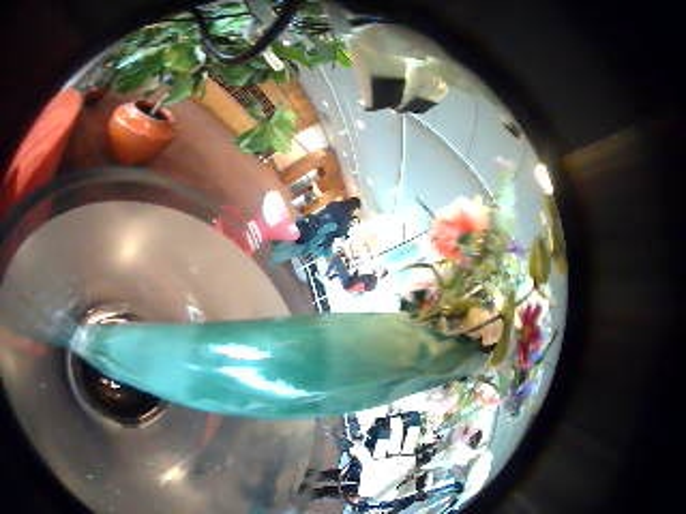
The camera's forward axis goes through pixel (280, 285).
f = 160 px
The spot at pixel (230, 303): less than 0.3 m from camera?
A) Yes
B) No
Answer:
B) No
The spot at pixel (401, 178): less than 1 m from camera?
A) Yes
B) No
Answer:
B) No
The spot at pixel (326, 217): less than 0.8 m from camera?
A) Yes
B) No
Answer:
B) No
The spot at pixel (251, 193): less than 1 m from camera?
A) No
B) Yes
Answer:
A) No
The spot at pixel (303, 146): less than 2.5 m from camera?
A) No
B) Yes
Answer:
A) No
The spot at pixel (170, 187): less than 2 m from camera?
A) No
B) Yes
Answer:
B) Yes
